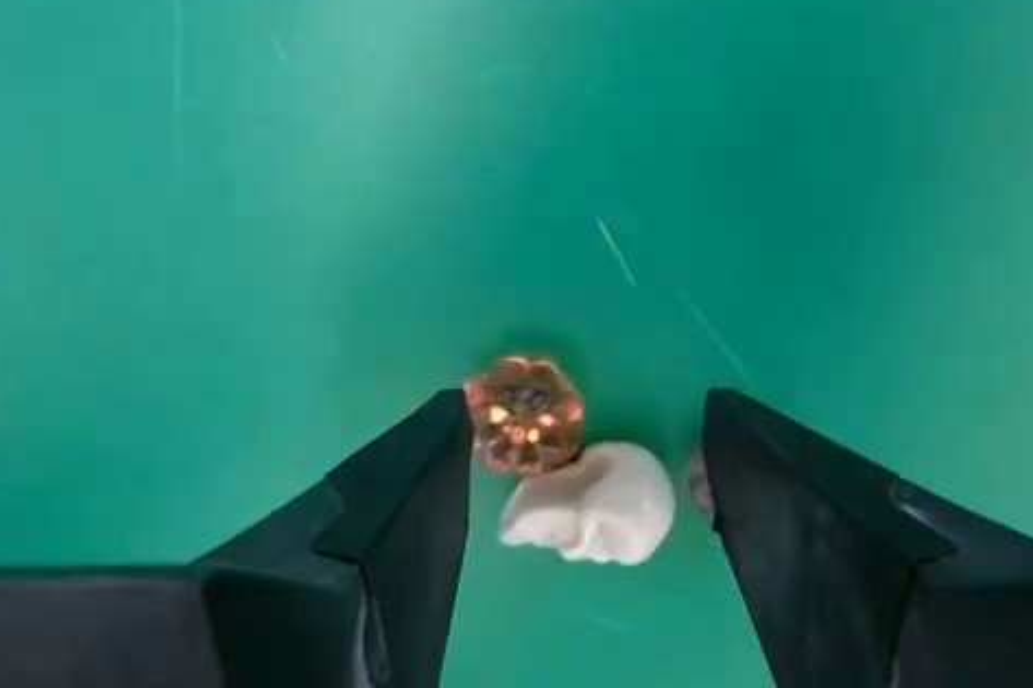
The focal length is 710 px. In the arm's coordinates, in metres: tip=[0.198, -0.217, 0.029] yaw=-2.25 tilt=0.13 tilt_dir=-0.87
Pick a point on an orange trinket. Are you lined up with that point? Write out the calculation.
Orange trinket: pixel (520, 409)
Where the gripper would land: (573, 372)
Offset right in the picture ≈ -0.010 m
Offset up in the picture ≈ -0.005 m
Picture right, in the arm's axes = (cos(yaw), sin(yaw)) = (cos(-2.25), sin(-2.25)) = (-0.628, -0.778)
Picture up, in the arm's axes = (-sin(yaw), cos(yaw)) = (0.778, -0.628)
Move = offset right · picture right + offset up · picture up = -0.010 · (-0.628, -0.778) + (-0.005) · (0.778, -0.628) = (0.002, 0.011) m
Target = tip + move = (0.198, -0.217) + (0.002, 0.011) = (0.200, -0.206) m
Distance to move = √(0.002² + 0.011²) = 0.011 m
Lined up (within 0.02 m)? 0.011 < 0.02, so yes
